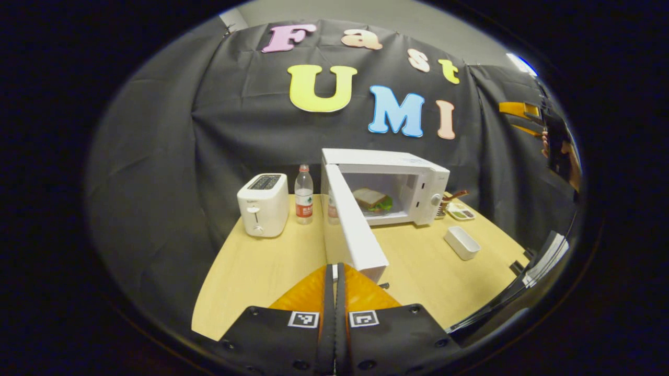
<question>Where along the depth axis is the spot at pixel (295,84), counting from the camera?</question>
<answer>62.4 cm</answer>
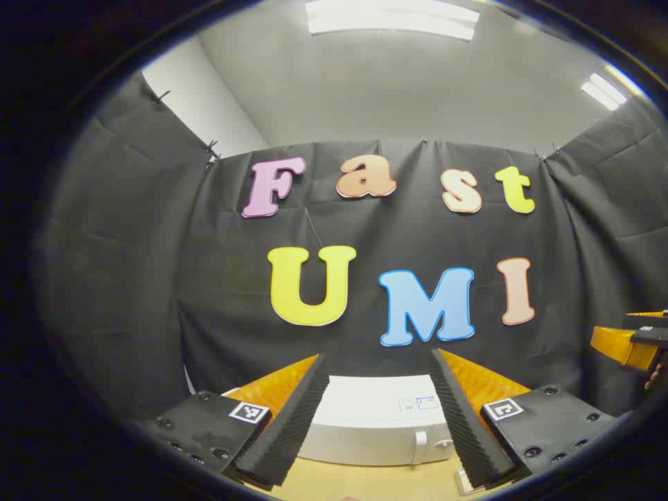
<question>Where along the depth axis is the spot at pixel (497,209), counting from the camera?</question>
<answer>77.2 cm</answer>
